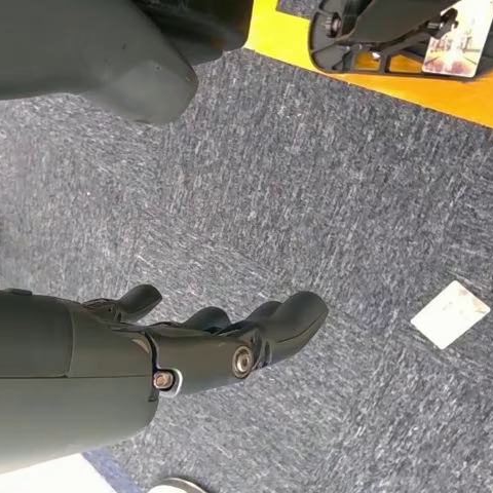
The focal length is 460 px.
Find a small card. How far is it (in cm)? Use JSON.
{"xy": [449, 313], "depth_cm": 56.2}
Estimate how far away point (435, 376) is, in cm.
59.2
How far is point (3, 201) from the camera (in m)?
1.193
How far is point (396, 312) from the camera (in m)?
0.604
